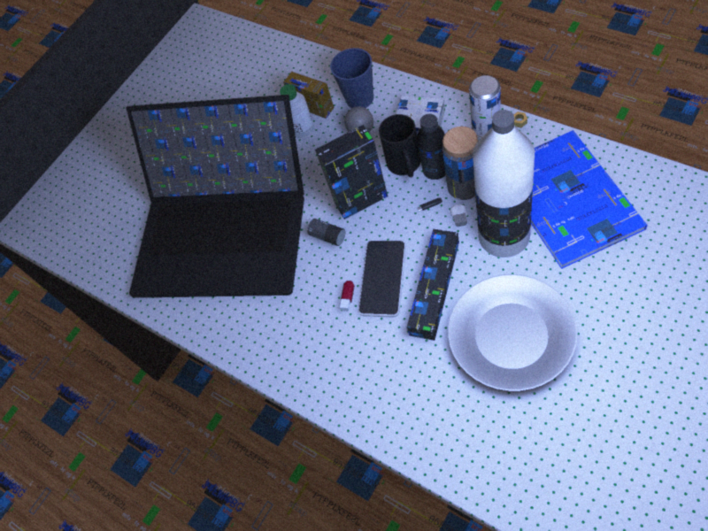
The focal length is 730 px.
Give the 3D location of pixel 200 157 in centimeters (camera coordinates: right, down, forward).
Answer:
(-28.7, -20.1, 136.6)

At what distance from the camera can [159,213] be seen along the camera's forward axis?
1.409 metres

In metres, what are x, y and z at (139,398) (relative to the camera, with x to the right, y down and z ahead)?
(-0.641, 0.398, 2.185)

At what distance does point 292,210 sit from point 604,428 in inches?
25.81

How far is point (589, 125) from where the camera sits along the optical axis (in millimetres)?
2363

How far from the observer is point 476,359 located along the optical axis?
3.790ft

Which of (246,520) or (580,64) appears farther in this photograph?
(580,64)

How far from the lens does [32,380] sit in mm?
2282

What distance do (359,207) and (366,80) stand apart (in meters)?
0.254

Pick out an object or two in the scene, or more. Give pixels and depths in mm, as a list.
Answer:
- cup [352, 68]: 1443 mm
- can [483, 103]: 1259 mm
- ball [358, 119]: 1380 mm
- jar [459, 162]: 1210 mm

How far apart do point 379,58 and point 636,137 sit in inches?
37.25

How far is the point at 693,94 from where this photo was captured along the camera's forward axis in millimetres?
2348

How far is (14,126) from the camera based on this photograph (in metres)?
1.428

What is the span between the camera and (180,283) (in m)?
1.324

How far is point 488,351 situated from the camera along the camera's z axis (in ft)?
3.819

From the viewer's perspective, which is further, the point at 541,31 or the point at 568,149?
the point at 541,31

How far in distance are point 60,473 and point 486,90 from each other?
1646 mm

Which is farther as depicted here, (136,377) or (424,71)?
(424,71)
